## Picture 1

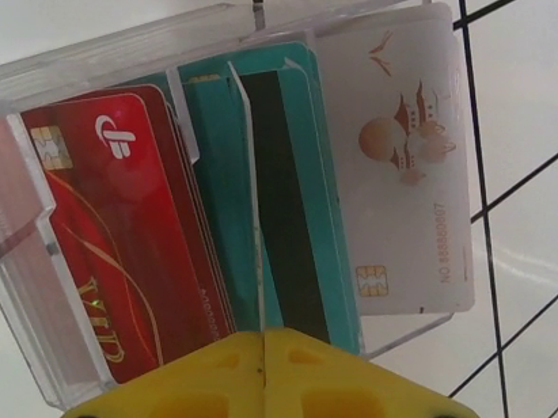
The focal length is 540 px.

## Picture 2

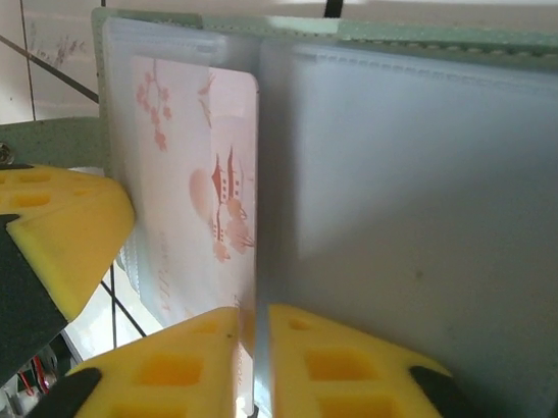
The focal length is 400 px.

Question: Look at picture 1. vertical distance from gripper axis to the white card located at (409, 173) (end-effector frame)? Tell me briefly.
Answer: Estimate: 5 mm up.

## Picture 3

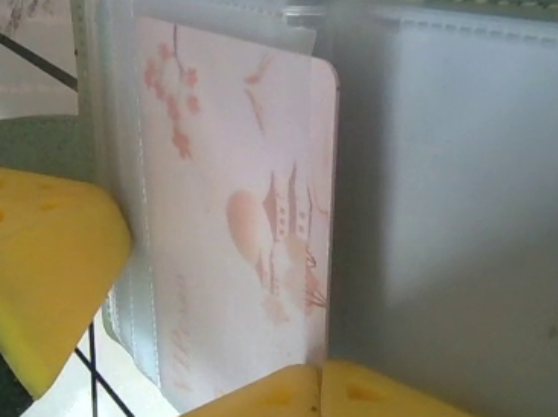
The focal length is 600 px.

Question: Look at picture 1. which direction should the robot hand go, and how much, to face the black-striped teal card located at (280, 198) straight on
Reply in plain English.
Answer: 5 mm to the right and 3 mm up, then it's aligned.

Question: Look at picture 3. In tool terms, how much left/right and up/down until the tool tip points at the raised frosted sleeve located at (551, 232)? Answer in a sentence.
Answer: I'd say 26 mm to the right and 36 mm up.

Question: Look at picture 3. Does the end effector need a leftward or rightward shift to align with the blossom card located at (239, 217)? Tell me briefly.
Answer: My answer: left.

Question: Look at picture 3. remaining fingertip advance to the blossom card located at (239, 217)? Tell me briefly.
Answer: About 20 mm.

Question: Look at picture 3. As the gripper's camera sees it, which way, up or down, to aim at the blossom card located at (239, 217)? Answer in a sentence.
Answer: That's a move up.

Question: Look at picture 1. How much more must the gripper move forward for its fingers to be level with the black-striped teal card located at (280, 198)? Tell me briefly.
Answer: Estimated 50 mm.

